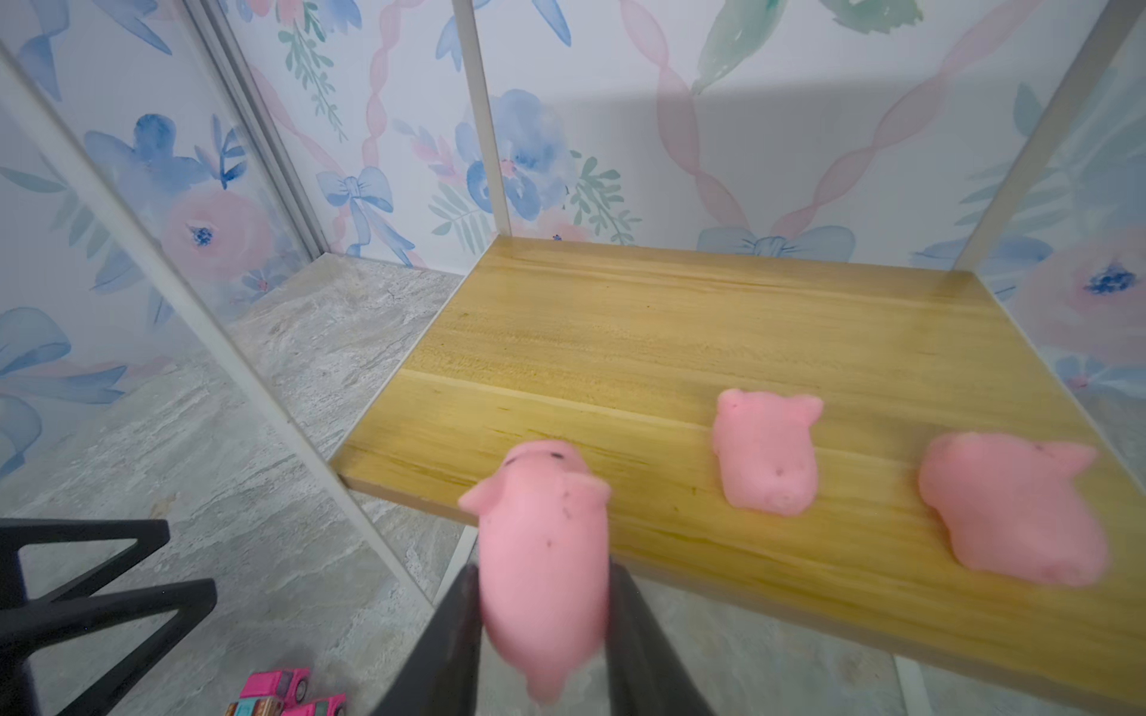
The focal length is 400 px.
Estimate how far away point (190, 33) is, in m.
0.51
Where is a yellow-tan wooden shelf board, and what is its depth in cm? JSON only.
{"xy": [619, 335], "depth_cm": 21.3}
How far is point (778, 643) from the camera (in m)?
0.25
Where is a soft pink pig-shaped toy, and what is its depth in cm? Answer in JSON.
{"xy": [545, 533], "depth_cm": 8.3}
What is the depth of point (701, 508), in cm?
14.4
